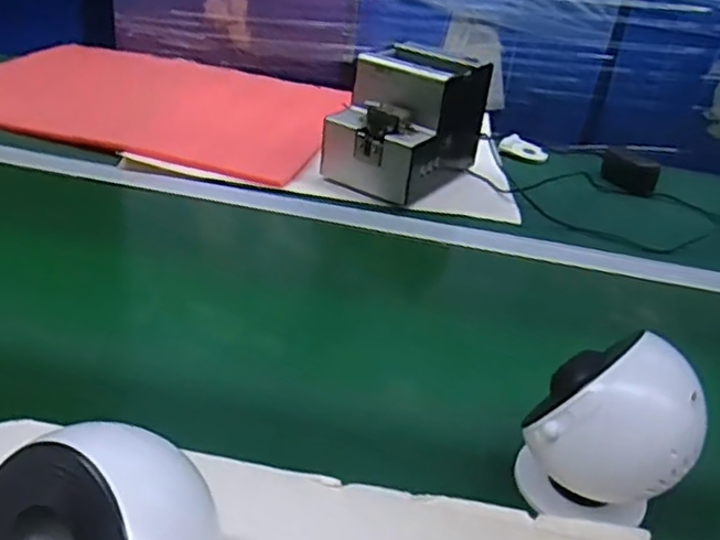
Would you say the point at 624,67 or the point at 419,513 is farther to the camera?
the point at 624,67

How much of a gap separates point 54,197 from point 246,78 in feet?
1.29

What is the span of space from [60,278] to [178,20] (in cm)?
49.8

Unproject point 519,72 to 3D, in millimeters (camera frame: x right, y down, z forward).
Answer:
(262, -325, 1160)

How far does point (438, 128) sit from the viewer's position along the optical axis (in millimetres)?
825

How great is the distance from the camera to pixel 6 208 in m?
1.19

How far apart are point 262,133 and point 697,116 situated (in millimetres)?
715

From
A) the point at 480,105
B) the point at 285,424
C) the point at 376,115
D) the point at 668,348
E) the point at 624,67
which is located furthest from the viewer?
the point at 285,424

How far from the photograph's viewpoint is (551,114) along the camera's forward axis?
1190mm

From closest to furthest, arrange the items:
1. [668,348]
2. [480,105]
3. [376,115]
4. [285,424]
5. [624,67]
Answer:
[668,348] < [376,115] < [480,105] < [624,67] < [285,424]

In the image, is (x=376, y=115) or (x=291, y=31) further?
(x=291, y=31)

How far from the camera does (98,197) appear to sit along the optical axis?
4.169 ft

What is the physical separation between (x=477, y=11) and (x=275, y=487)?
0.94 m

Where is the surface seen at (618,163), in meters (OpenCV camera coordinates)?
(0.366, -0.151, 1.005)

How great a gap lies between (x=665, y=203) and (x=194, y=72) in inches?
30.58

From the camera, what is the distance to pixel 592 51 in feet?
3.70

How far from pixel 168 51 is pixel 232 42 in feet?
0.37

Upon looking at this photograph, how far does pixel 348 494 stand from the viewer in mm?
439

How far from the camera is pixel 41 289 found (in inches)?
48.91

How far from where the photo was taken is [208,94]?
116.2cm

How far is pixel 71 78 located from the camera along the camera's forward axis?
1.08 metres

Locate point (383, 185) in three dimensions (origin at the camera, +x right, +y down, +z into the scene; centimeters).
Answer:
(2.7, -9.9, 82.8)

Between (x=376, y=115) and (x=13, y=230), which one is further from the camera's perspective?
(x=13, y=230)
